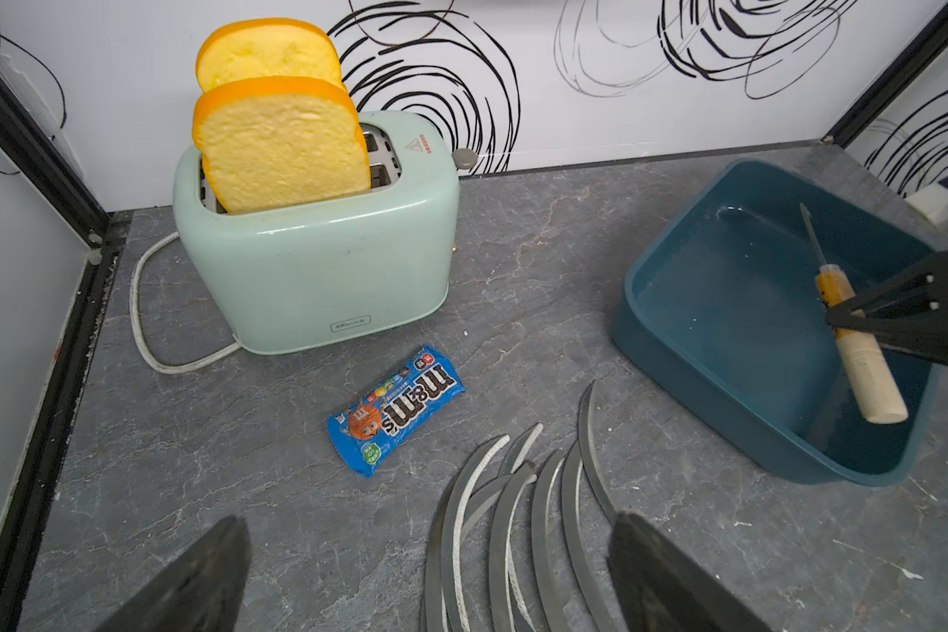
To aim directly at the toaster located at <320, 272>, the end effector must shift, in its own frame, down.
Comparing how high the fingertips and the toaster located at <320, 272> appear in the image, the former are lower.
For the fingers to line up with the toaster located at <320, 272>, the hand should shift 8.5 centimetres to the left.
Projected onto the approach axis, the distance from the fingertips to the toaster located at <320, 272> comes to 22.8 centimetres.
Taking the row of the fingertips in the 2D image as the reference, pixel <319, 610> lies below it.
